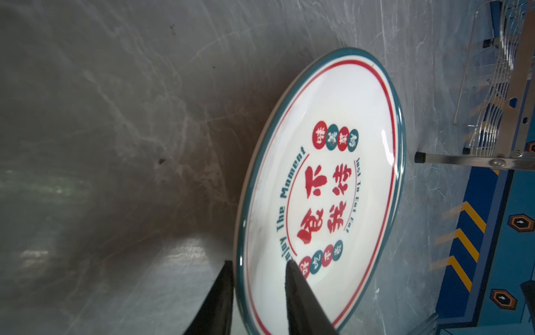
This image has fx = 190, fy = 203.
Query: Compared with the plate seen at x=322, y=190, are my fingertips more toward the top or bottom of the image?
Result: bottom
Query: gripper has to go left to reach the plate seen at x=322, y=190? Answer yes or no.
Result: no
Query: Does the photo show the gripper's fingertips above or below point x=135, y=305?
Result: above
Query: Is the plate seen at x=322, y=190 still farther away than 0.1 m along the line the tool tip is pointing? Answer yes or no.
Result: no
